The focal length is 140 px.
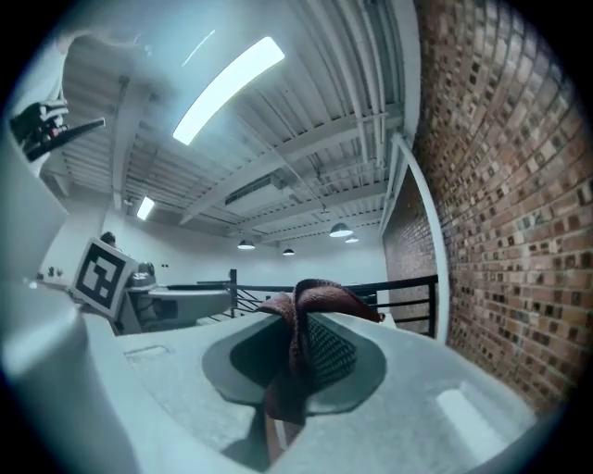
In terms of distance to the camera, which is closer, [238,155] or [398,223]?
[238,155]

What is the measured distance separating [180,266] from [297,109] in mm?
4886

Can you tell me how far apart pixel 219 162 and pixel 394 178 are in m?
3.02

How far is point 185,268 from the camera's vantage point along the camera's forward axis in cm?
366.4

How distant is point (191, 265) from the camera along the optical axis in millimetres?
3825

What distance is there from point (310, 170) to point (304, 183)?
1.405ft

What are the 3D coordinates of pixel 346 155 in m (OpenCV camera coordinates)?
(0.826, -1.433, 2.142)

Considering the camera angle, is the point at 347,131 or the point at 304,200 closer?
the point at 347,131

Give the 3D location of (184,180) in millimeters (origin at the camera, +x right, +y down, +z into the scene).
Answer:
(-2333, -1195, 2300)

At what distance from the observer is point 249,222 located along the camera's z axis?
462.9cm

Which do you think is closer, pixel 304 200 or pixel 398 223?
pixel 398 223

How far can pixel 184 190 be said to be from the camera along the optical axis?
2600mm

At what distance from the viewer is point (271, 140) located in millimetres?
1772

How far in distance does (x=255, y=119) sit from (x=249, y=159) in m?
0.77

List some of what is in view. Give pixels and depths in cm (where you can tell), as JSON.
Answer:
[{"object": "black railing", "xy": [412, 282], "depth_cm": 111.5}, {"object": "brick wall", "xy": [500, 205]}, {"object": "bunched reddish-brown cloth", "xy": [315, 301]}]

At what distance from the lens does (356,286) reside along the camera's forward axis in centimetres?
136.4

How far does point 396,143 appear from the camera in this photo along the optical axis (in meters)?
1.25

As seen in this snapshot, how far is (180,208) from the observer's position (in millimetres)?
3301
